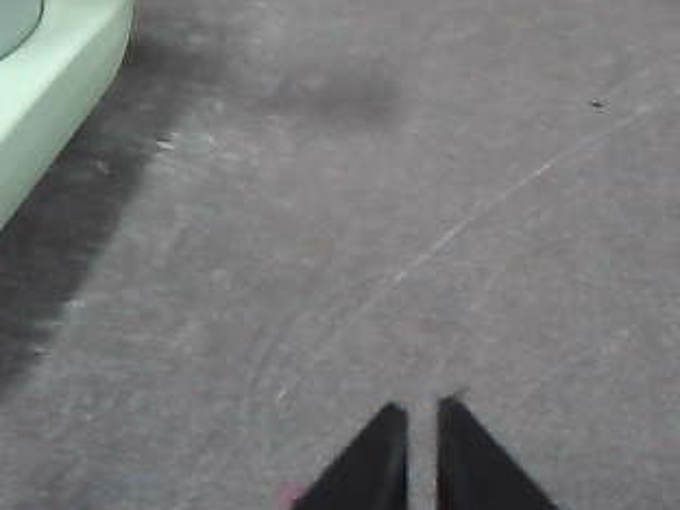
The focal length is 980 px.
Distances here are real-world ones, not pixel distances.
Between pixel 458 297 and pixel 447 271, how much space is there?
1.4 centimetres

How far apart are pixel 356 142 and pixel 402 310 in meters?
0.104

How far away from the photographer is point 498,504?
0.308ft

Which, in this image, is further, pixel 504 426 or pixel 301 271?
pixel 301 271

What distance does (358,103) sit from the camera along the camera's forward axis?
426 millimetres

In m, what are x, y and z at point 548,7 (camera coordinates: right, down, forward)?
(0.115, -0.137, 0.531)

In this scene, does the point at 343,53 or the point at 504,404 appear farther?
the point at 343,53

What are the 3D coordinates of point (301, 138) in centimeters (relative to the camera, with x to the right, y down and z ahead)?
(-1.6, -4.8, 40.0)

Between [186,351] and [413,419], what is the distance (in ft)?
0.230

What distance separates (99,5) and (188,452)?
6.70 inches

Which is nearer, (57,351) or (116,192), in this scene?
(57,351)

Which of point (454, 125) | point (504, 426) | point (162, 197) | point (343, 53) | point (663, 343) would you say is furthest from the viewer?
point (343, 53)

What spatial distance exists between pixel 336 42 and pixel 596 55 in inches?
5.21

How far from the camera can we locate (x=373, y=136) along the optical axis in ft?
1.329

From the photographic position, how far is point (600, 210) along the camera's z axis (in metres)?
0.374

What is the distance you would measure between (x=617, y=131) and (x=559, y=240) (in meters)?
0.095

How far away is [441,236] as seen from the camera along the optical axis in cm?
35.4

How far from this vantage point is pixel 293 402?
285 millimetres

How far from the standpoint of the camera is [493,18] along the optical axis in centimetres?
51.3

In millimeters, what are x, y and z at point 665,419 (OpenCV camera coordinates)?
(97, 49, 289)

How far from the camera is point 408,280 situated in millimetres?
333

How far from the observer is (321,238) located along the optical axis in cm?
34.7

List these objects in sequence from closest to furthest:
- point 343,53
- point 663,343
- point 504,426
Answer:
point 504,426, point 663,343, point 343,53
